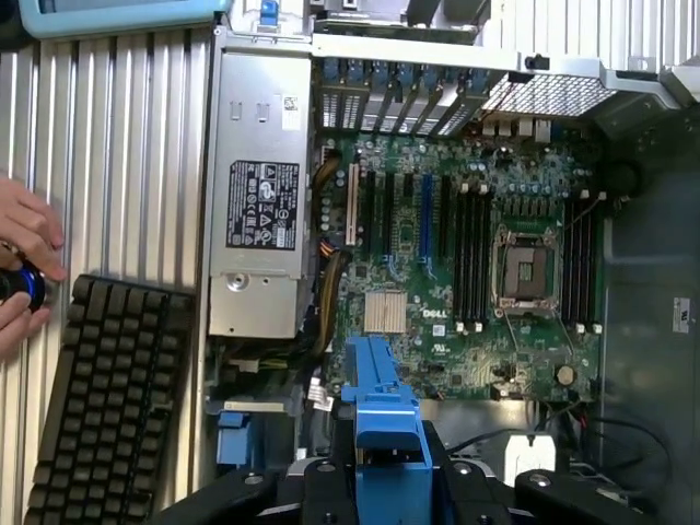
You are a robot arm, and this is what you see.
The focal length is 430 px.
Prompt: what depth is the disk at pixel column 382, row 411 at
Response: 11.2 centimetres

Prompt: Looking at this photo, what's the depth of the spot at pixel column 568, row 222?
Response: 48.4 centimetres

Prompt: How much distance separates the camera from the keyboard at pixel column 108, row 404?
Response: 44.0 centimetres

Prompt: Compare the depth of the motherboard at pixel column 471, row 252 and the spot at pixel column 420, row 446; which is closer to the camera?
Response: the spot at pixel column 420, row 446

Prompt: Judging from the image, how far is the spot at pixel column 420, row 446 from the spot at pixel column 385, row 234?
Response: 37.0 centimetres

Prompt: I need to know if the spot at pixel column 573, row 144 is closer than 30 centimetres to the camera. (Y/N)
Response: N

